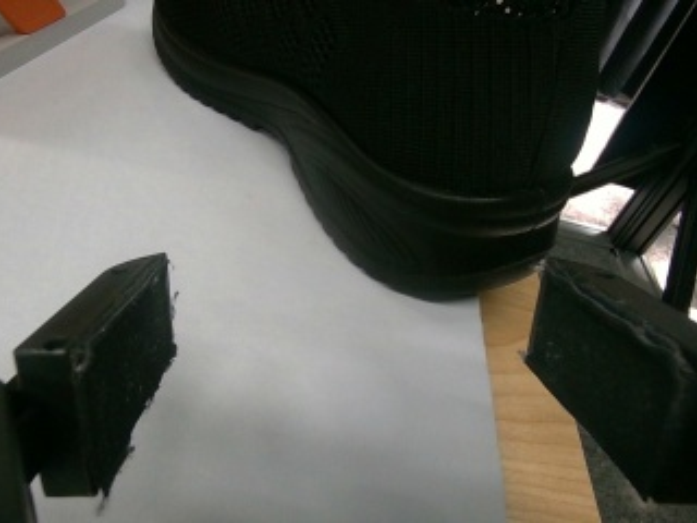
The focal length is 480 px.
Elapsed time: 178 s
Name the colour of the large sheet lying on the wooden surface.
The sheet is white.

Can you estimate how far the spot at [534, 436] is from the surface at [475, 51]? No need to be exact.
Roughly 115 mm

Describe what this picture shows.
A black knitted shoe with a thick sole rests on white paper over a light wooden surface, with two dark gripper fingers in the foreground.

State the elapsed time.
The elapsed time is 178 s.

